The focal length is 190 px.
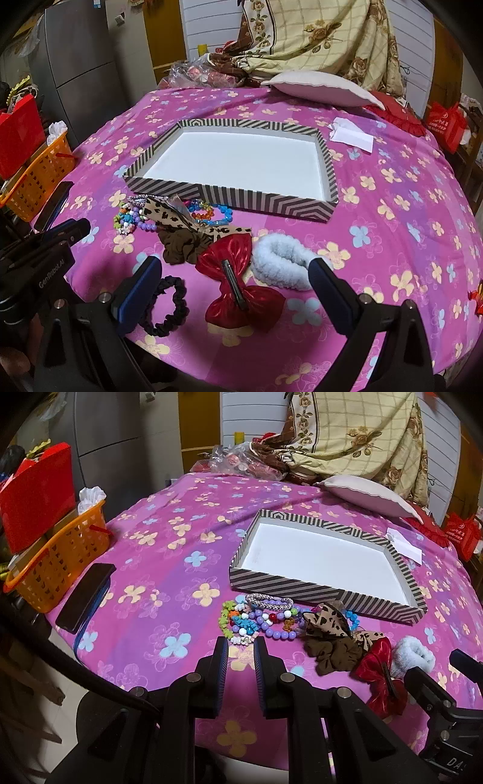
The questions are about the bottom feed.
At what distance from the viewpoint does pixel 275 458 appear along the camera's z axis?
0.753 metres

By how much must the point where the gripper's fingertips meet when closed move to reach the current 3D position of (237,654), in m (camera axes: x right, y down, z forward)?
(-0.005, 0.035, 0.077)

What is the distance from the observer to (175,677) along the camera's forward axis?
0.185 metres

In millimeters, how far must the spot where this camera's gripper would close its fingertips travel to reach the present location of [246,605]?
102

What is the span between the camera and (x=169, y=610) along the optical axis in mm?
247

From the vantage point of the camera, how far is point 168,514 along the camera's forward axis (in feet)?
1.529

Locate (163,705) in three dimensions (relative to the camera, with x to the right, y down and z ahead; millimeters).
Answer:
(-33, 47, 62)

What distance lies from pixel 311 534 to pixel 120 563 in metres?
0.416

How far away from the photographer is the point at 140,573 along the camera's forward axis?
0.977 ft

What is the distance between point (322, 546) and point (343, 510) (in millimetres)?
299

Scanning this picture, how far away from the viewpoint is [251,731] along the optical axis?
14.8 cm

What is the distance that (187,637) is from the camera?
0.220 meters

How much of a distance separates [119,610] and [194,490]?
0.521m

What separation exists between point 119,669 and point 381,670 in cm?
31.6

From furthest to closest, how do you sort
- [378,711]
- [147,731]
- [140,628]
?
[140,628]
[378,711]
[147,731]

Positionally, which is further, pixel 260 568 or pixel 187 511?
pixel 187 511

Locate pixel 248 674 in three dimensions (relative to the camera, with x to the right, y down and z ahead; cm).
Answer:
(0.7, 8.8, 19.1)

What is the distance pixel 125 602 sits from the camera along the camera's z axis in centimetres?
25.4

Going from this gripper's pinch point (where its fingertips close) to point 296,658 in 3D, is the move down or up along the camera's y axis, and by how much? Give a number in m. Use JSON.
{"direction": "down", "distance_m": 0.041}

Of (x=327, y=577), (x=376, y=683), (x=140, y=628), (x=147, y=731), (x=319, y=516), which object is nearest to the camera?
(x=147, y=731)

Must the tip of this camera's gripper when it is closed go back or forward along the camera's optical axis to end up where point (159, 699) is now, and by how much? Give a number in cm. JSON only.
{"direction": "back", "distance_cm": 6.5}

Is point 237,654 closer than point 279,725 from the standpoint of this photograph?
No

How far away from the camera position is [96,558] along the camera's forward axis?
0.334 m

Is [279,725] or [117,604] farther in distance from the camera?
[117,604]

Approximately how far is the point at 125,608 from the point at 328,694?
0.285m

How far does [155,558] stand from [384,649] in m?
0.394

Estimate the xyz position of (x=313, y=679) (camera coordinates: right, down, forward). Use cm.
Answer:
(8.1, 9.6, 18.4)
